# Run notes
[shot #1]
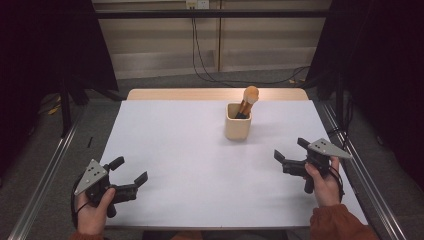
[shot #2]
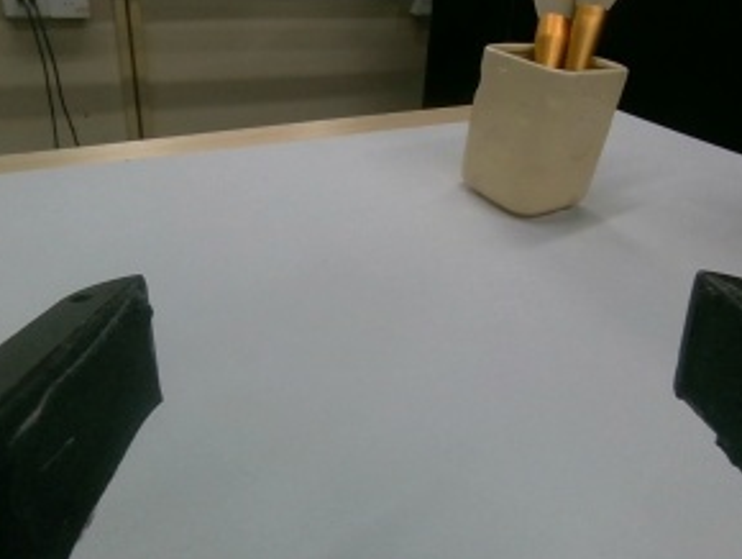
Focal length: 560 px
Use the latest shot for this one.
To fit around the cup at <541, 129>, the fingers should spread 98 millimeters.
